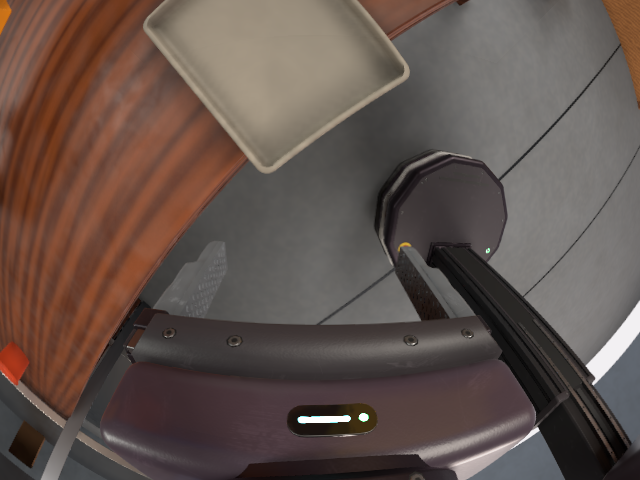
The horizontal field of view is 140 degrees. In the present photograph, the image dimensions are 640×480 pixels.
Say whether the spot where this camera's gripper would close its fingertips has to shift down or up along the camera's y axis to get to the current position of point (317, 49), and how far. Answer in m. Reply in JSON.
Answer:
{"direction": "up", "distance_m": 0.156}

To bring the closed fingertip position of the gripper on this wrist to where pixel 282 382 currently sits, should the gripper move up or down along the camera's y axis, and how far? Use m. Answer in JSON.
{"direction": "down", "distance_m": 0.023}

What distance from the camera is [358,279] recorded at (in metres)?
1.210

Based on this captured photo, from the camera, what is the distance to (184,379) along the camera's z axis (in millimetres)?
51

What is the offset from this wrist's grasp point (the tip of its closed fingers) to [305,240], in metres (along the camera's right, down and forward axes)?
(-0.057, -0.009, 0.949)

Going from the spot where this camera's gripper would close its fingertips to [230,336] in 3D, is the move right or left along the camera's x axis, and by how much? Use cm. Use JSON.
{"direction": "left", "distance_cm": 2.1}

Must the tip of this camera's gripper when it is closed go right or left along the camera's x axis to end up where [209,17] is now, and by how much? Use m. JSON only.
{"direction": "left", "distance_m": 0.084}

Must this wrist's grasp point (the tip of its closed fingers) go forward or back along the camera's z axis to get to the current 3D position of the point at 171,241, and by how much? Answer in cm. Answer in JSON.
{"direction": "forward", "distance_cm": 6.5}

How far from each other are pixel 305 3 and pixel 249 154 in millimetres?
132

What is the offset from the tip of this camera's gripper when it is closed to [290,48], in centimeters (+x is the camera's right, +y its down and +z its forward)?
(-1.8, -15.7, -0.3)

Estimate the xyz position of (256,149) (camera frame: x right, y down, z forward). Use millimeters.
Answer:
(-50, -71, 192)

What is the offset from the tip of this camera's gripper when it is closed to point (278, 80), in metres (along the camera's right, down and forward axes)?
(-0.027, -0.132, 0.008)

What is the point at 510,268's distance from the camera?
1.255 metres

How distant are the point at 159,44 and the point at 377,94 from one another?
0.176m

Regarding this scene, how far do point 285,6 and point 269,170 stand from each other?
0.137 m

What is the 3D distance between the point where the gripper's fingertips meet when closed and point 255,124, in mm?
112

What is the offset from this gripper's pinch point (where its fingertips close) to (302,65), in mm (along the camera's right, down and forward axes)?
(-9, -143, 4)

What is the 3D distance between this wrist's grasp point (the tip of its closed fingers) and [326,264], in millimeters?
1008

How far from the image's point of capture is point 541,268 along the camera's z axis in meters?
1.282

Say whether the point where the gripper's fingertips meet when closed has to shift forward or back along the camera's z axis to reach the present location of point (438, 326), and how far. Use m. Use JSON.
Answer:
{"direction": "back", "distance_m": 0.089}
